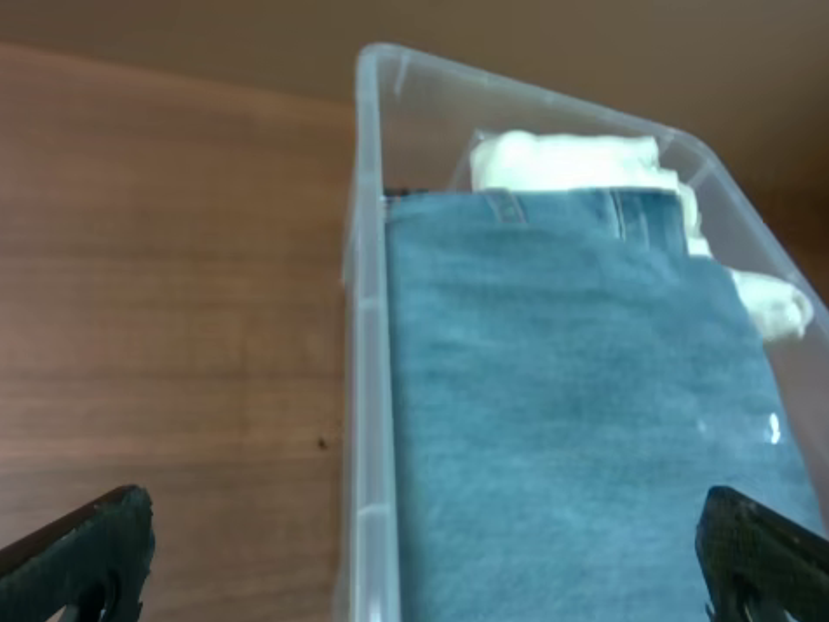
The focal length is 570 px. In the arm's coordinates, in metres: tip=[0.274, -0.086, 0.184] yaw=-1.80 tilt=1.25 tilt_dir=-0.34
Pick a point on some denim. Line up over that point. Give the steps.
Denim: pixel (568, 401)
Spot straight below the gripper: below the image
Offset right in the image ≈ 0.079 m
Offset up in the image ≈ 0.086 m
Image right, in the arm's axes = (cos(yaw), sin(yaw)) = (cos(-1.80), sin(-1.80)) = (-0.227, -0.974)
Image up, in the arm's axes = (-sin(yaw), cos(yaw)) = (0.974, -0.227)
Move = offset right × image right + offset up × image up = 0.079 × (-0.227, -0.974) + 0.086 × (0.974, -0.227) = (0.066, -0.096) m
Goal = tip + move = (0.274, -0.086) + (0.066, -0.096) = (0.340, -0.182) m
Distance to move = √(0.066² + (-0.096)²) = 0.116 m
Lined up already (within 0.02 m)? 0.116 ≥ 0.02, so no
